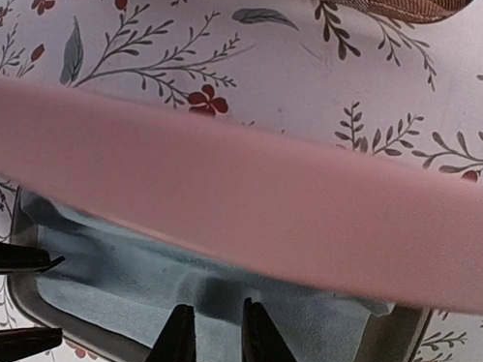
What distance is the light blue cloth @ <120, 281> from the robot's fingertips?

Approx. 44 mm.

